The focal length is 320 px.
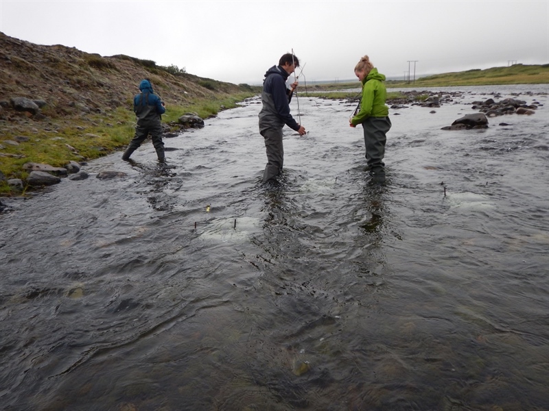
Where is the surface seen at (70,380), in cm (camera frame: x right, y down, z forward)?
(-195, 168, 307)

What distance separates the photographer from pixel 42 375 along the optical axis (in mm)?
3129

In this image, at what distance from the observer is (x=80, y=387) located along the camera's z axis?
9.82ft

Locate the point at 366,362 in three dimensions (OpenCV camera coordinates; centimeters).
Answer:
(90, 152, 311)

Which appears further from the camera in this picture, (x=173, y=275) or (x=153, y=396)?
(x=173, y=275)

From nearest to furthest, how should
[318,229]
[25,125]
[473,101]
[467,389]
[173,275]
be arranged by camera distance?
1. [467,389]
2. [173,275]
3. [318,229]
4. [25,125]
5. [473,101]

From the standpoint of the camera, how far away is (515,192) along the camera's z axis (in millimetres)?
7535

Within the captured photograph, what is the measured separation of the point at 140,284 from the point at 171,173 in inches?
275

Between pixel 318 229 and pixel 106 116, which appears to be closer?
pixel 318 229

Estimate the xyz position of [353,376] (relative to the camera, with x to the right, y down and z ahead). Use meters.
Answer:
(0.73, 1.58, 2.97)

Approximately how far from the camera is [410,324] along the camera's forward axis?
3.57 meters

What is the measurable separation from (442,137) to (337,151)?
6074mm

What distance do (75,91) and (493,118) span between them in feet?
91.7

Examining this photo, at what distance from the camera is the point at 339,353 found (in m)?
3.23

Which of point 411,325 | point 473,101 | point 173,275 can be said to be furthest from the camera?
point 473,101

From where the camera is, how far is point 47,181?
31.5ft

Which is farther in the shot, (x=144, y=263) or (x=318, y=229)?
(x=318, y=229)

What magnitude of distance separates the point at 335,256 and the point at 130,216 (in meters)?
4.73

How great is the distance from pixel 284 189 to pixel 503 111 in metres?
23.4

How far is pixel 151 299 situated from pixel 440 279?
12.8 feet

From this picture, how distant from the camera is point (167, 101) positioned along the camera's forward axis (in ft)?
106

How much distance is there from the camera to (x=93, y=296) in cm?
432

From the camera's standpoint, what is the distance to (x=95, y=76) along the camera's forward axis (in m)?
26.6
